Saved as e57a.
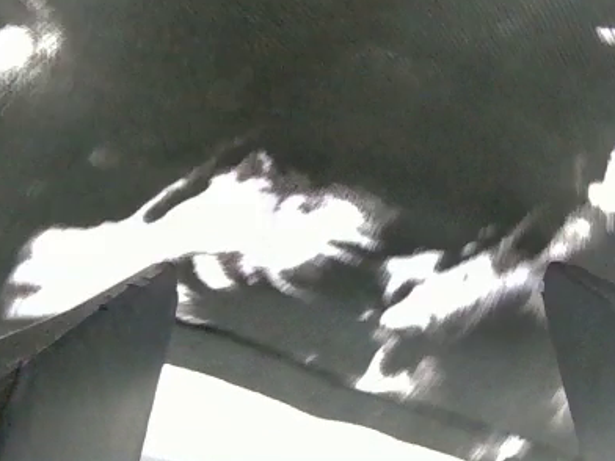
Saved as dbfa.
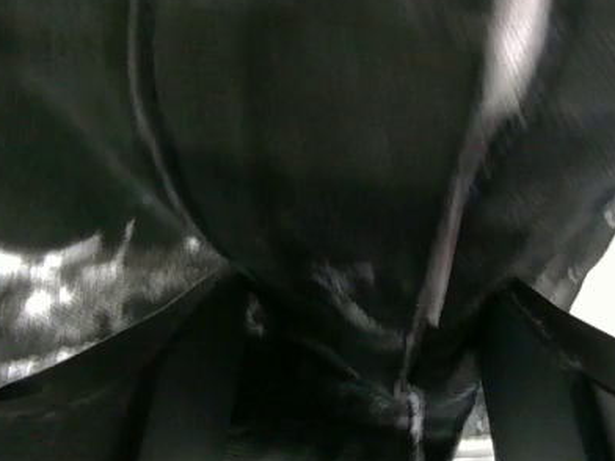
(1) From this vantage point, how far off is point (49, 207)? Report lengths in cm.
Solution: 13.5 cm
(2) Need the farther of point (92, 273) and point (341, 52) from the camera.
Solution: Point (92, 273)
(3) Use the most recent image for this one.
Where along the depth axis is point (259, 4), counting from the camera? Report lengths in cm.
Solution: 10.5 cm
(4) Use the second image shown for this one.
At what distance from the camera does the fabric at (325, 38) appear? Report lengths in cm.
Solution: 10.5 cm
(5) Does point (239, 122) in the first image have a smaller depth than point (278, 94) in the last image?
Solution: No
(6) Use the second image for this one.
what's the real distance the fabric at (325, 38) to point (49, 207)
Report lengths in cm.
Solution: 7.1 cm
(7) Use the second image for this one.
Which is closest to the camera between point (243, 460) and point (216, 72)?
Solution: Point (216, 72)
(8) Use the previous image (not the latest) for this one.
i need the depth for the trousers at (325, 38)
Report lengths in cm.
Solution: 12.7 cm
